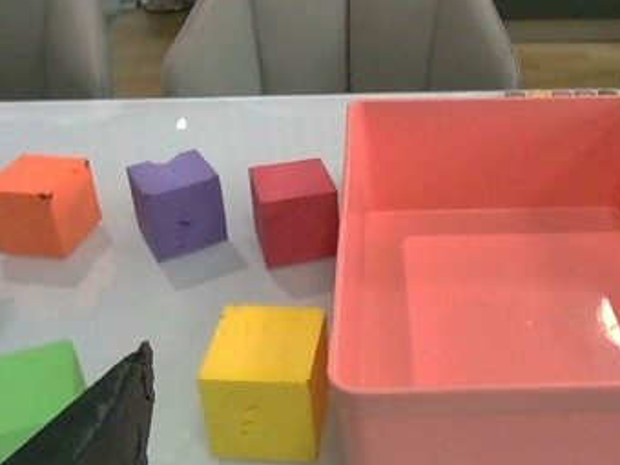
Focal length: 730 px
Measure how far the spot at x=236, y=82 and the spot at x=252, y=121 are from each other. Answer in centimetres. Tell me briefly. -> The distance separating the spot at x=236, y=82 and the spot at x=252, y=121 is roughly 23.2 cm.
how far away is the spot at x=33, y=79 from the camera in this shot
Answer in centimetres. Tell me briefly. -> The camera is separated from the spot at x=33, y=79 by 108.6 cm.
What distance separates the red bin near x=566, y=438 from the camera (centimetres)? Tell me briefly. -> The camera is separated from the red bin near x=566, y=438 by 32.9 cm.
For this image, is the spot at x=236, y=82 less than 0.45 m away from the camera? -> nope
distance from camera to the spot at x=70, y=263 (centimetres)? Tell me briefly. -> In camera coordinates, the spot at x=70, y=263 has a depth of 60.5 cm.
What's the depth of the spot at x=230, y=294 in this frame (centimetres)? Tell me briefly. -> From where the picture was taken, the spot at x=230, y=294 is about 55.6 cm away.
